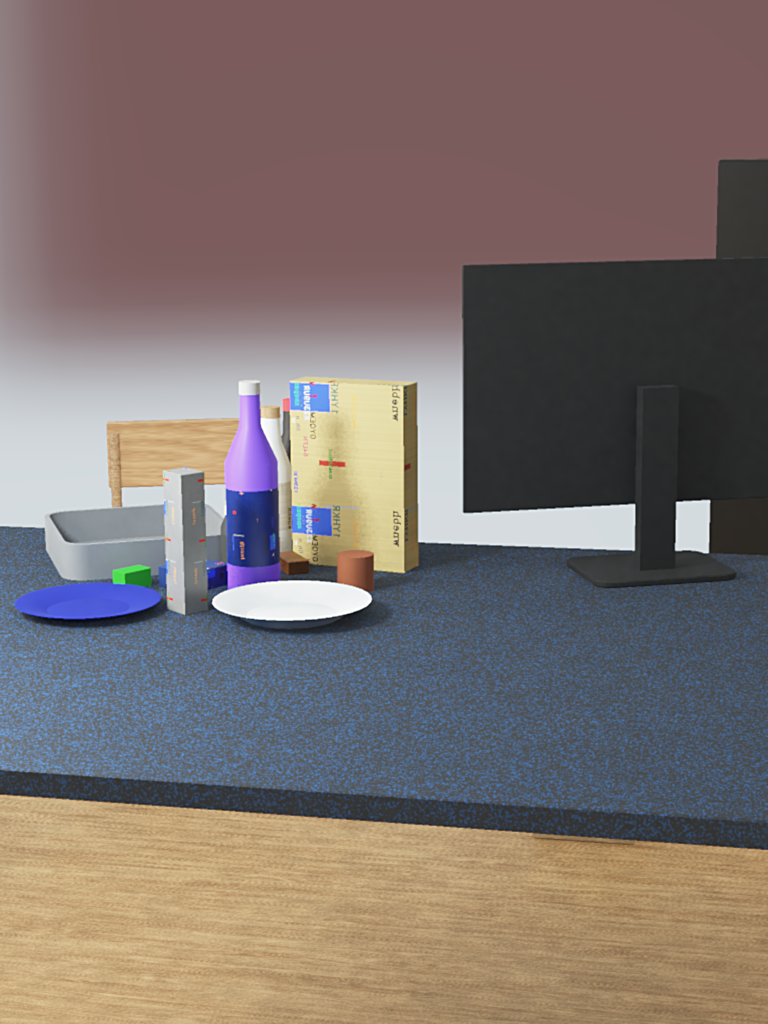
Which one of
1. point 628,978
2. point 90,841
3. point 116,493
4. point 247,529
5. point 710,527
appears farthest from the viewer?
point 710,527

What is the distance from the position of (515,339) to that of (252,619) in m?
0.568

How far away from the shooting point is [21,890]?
4022mm

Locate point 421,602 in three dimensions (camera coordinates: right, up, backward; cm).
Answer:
(5.2, -12.7, -261.2)

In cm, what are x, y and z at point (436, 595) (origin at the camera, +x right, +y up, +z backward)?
(7.5, -11.9, -265.1)

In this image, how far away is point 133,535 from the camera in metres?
3.036

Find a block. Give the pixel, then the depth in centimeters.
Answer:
[293,563], 277.9 centimeters

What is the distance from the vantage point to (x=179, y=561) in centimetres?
254.7

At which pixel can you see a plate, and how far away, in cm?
[87, 601], 262.0 cm

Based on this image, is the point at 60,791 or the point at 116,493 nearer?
the point at 60,791

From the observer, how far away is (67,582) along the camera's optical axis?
275.0 cm

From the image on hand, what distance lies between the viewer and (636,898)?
394.7cm

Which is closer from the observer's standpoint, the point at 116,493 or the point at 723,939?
the point at 723,939

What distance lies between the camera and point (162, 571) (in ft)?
8.894

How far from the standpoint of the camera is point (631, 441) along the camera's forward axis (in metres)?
2.730

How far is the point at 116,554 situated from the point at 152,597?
0.637 feet

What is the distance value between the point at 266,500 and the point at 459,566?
348 mm

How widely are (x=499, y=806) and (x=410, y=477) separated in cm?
101.4

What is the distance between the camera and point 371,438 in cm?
276.7
